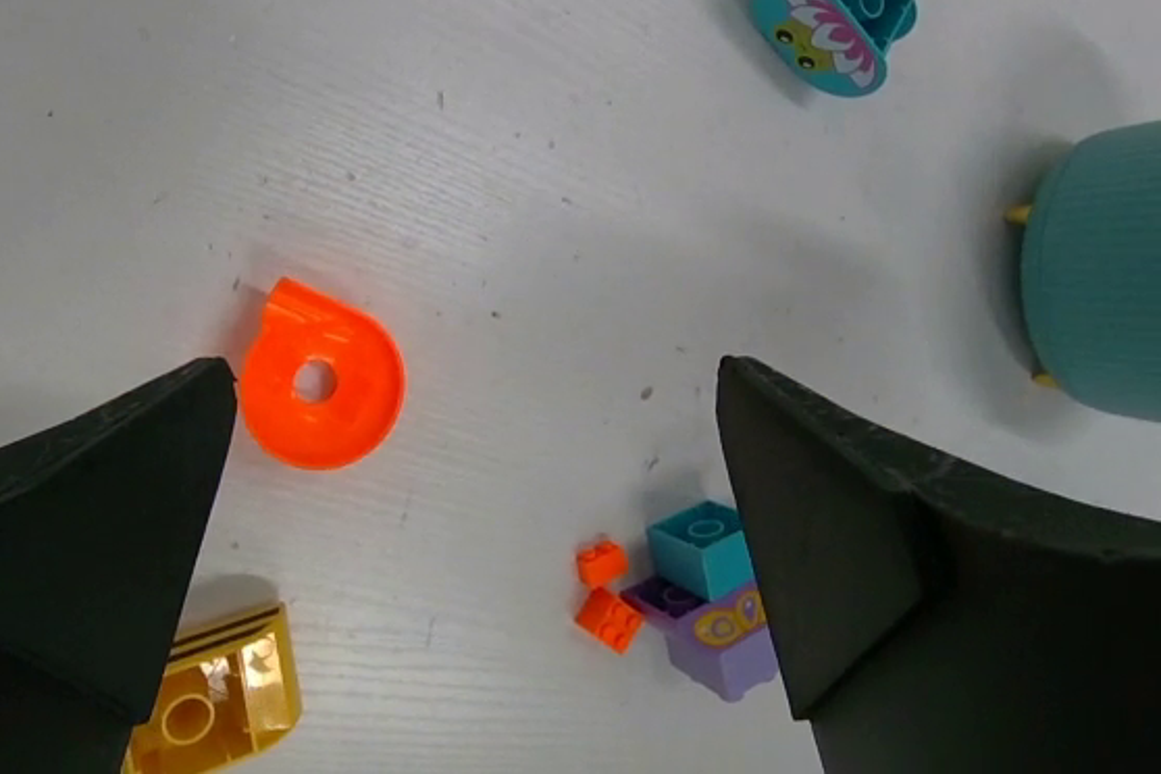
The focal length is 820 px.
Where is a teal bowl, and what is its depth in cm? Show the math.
Position in the image: (1093, 223)
Edges: (1090, 138), (1090, 404)
Span in pixels = 404 - 138 = 266 px
Physical span ~ 12.8 cm
Distance from the camera = focal length * physical span / span in pixels = 820 * 12.8 / 266 = 39.5 cm
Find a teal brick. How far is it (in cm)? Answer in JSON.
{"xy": [700, 554], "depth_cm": 27.8}
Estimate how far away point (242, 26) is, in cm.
23.4
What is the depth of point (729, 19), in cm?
32.0
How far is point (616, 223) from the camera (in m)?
0.30
